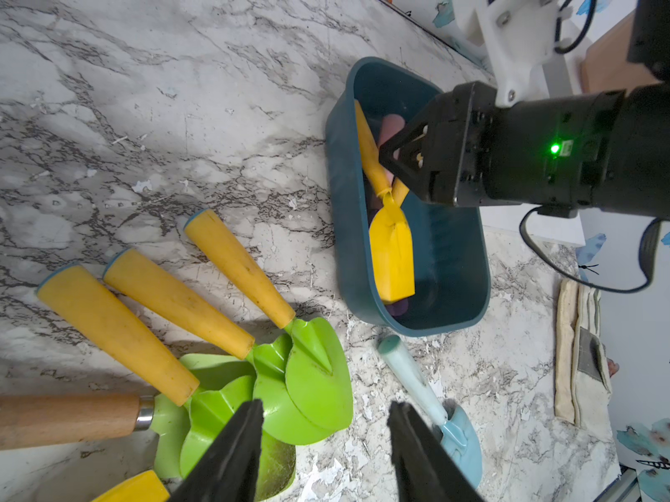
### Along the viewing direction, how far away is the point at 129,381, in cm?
17.7 cm.

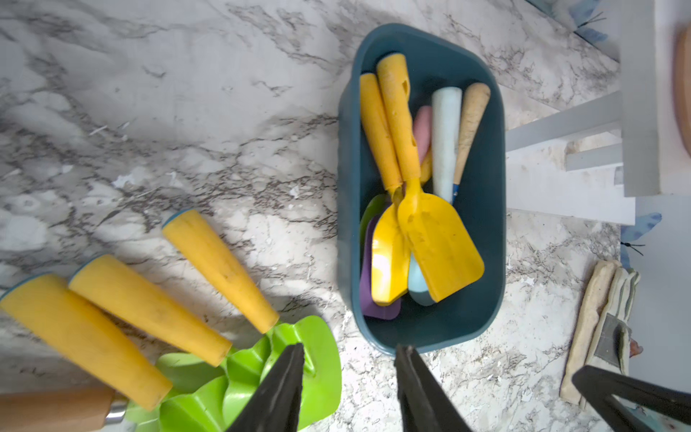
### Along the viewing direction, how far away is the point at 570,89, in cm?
41.6 cm.

